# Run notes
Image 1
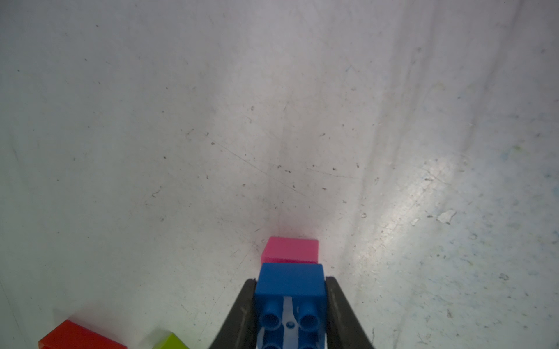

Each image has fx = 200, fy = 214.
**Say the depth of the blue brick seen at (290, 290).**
It's roughly 76 mm from the lens.

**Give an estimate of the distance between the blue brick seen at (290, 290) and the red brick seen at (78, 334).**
Just about 220 mm.

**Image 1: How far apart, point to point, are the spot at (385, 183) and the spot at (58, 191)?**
They're about 211 mm apart.

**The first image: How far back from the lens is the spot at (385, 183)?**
The spot at (385, 183) sits about 103 mm away.

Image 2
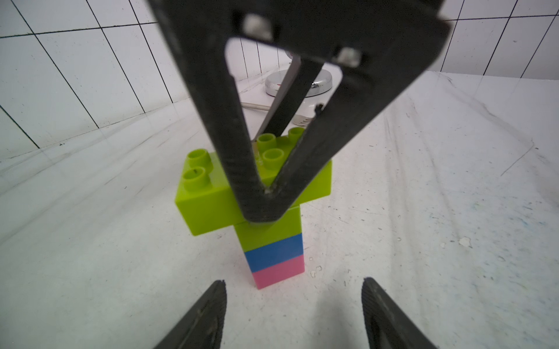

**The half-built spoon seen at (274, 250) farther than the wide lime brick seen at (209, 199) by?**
Around 30 mm deeper.

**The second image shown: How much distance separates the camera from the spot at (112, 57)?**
I'd say 337 mm.

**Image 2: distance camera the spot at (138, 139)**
Depth: 284 mm.

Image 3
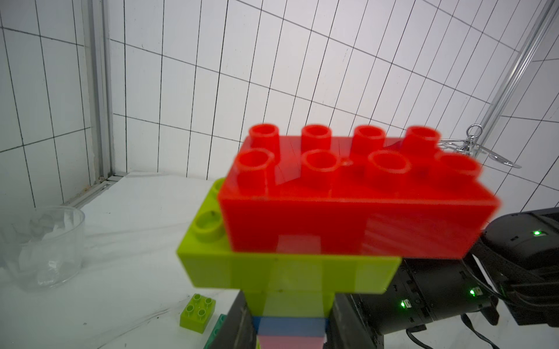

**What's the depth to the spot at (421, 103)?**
Maybe 658 mm.

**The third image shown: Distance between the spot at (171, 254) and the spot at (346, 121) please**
562 mm

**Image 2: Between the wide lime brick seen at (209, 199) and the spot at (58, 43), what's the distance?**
Straight line: 427 mm.

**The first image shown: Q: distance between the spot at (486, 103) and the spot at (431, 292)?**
About 100 mm apart.

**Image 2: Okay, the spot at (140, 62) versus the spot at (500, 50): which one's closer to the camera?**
That would be the spot at (140, 62).

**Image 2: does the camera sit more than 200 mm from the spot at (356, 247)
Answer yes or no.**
No.

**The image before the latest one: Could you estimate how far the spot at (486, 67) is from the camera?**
455 mm or so.

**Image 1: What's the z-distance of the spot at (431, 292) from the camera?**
Maybe 116 mm.

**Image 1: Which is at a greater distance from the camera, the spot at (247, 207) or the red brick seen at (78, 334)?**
It would be the red brick seen at (78, 334).

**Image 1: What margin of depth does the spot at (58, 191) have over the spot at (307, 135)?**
Around 32 mm deeper.

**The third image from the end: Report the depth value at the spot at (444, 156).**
96 mm, roughly.

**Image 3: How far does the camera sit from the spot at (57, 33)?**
362 mm or so.

